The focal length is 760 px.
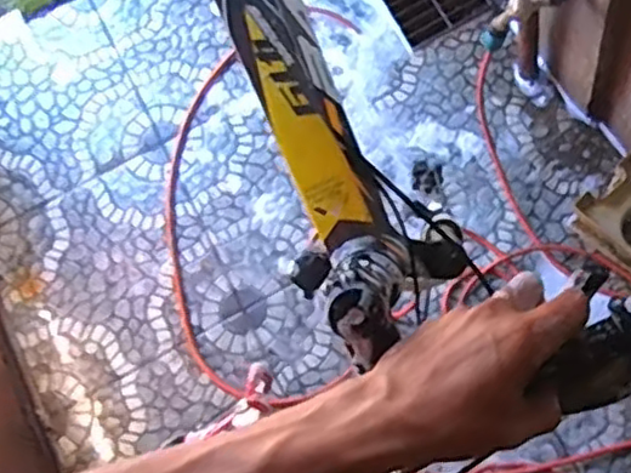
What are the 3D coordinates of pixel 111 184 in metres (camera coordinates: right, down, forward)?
(-0.391, -0.107, 1.691)

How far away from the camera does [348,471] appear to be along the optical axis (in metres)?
0.402

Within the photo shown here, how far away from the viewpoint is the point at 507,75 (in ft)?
5.070

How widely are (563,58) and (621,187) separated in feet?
0.901

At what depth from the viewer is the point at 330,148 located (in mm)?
556

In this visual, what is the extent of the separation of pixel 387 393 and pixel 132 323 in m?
1.248

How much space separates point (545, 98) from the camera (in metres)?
1.513

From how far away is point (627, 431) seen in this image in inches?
50.89

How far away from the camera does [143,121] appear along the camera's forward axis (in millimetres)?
1719

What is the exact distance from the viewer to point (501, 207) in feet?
4.838

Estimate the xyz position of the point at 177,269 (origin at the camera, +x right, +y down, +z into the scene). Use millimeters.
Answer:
(-250, 64, 1608)

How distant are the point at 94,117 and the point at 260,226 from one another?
45.0 centimetres

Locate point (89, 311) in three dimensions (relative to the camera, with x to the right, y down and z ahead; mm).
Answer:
(-413, 143, 1627)

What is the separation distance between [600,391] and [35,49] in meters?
1.616

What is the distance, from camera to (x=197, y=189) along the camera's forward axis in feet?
5.380

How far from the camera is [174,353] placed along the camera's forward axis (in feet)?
5.129
